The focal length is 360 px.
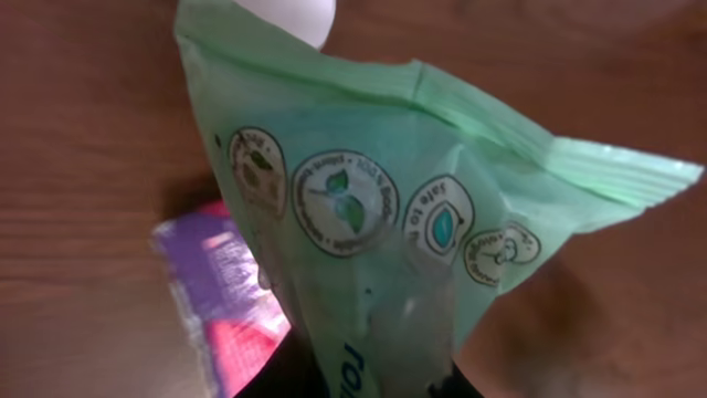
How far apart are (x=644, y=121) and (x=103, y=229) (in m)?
0.672

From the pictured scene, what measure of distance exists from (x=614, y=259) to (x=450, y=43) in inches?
13.73

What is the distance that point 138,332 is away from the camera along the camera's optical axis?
0.259 m

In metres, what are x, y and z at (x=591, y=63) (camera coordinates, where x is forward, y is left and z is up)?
(0.484, -0.321, 0.186)

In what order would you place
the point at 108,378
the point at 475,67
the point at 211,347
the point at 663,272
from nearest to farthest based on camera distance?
the point at 211,347 → the point at 108,378 → the point at 475,67 → the point at 663,272

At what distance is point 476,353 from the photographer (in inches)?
14.45

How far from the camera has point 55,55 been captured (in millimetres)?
257

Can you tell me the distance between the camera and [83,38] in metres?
0.264

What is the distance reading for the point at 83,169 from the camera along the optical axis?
10.10 inches

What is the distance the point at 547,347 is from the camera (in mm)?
404

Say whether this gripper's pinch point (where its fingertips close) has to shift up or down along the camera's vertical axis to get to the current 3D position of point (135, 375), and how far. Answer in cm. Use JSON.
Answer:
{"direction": "down", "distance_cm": 9.3}

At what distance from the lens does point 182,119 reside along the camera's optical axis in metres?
0.285

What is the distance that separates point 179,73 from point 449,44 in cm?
27.6

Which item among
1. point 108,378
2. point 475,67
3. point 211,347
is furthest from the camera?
point 475,67

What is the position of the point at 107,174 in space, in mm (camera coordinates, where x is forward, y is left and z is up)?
(262, 183, 19)

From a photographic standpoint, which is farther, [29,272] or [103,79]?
[103,79]

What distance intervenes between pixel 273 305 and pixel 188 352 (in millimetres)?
90

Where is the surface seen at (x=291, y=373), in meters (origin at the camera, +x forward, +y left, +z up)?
(0.061, 0.011, -0.030)

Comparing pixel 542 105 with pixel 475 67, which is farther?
pixel 542 105

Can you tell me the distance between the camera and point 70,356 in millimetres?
243

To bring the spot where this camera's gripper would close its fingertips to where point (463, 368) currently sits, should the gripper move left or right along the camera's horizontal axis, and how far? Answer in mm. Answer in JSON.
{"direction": "right", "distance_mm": 109}

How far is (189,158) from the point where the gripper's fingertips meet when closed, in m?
0.239

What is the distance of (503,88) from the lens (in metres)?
0.418

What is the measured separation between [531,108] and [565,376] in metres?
0.316

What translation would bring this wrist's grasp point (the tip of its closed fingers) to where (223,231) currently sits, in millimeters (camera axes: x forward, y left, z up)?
(141, 86, 13)

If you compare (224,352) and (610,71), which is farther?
(610,71)

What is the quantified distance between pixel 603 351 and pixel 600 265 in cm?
10.4
